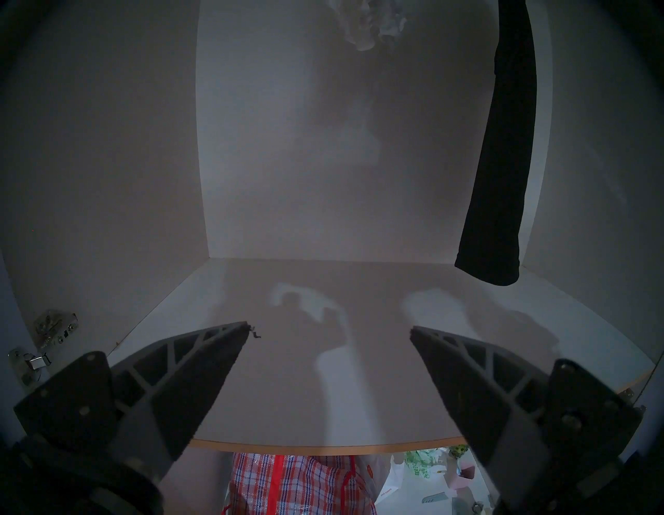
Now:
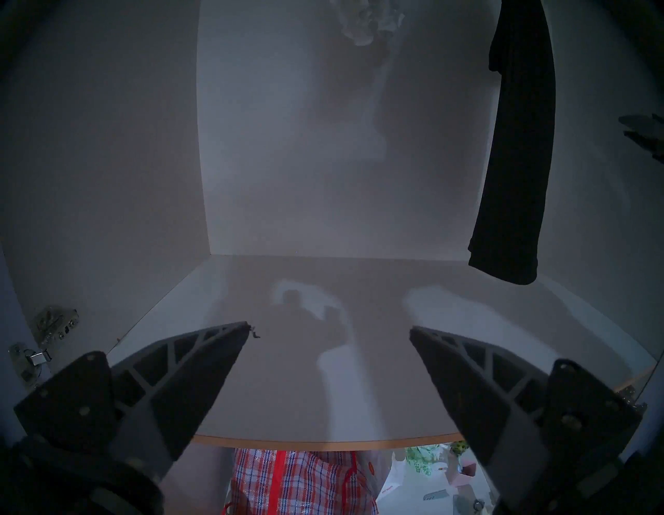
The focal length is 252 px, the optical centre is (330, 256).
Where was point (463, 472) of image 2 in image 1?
[462, 474]
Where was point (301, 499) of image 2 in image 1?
[300, 501]
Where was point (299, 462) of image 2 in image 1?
[298, 465]
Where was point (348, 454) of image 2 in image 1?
[346, 457]
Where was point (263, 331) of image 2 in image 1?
[263, 332]
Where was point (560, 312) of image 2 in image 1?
[558, 315]
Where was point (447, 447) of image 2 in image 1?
[446, 450]
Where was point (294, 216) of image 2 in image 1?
[293, 219]
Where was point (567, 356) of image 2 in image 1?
[566, 356]
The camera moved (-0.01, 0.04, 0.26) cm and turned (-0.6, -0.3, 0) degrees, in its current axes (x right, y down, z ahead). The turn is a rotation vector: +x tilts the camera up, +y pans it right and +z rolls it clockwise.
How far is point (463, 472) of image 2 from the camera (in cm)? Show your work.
Match in image 1: (462, 474)
Lens distortion: too large to triangulate
Depth by eye ~ 75.9 cm
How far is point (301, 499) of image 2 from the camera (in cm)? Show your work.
Match in image 1: (300, 501)
Lens distortion: too large to triangulate
Depth by eye ~ 62.1 cm
